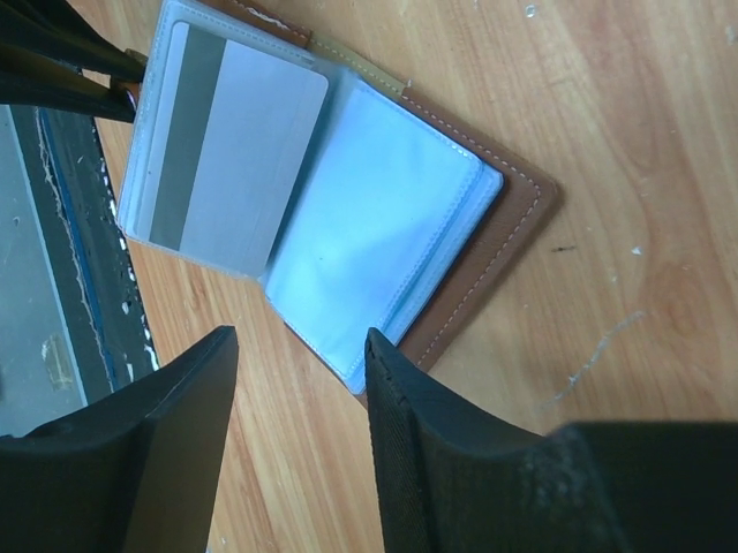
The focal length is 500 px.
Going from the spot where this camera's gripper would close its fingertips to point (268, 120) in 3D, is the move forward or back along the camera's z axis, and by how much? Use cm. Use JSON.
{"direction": "forward", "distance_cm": 2.2}

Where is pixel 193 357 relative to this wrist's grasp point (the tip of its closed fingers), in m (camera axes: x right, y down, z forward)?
(-0.019, 0.000, -0.036)

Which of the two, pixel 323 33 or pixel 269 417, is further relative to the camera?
pixel 269 417

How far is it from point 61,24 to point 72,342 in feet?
0.859

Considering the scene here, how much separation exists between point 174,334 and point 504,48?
22.0 cm

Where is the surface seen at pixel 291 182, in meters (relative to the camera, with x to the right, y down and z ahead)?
(-0.029, -0.035, 0.182)

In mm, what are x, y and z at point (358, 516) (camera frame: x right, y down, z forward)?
(-5, 101, 208)

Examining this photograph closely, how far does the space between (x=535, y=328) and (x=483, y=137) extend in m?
0.058

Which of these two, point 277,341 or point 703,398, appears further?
point 277,341

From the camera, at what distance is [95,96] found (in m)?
0.173

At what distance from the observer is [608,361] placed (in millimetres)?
140

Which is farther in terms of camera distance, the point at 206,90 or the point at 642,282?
the point at 206,90

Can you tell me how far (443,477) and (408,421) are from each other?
1.31 inches

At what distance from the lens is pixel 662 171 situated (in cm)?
12.6

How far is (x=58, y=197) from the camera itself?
1.086ft

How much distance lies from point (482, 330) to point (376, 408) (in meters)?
0.071

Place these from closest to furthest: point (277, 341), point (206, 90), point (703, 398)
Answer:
point (703, 398) → point (206, 90) → point (277, 341)

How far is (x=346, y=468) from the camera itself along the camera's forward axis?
0.207 metres

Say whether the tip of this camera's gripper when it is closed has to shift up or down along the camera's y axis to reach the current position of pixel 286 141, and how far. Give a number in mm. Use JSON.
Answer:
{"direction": "up", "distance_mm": 67}

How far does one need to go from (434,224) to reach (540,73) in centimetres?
4.9

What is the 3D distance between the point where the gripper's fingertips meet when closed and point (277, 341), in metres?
0.076

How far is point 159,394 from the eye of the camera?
0.088 meters

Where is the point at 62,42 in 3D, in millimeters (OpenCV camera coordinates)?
(-104, -80, 157)

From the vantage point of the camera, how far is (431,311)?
0.544 ft

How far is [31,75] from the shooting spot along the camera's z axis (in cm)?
15.9

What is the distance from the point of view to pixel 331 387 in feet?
0.671

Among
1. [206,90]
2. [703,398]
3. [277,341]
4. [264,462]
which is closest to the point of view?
[703,398]
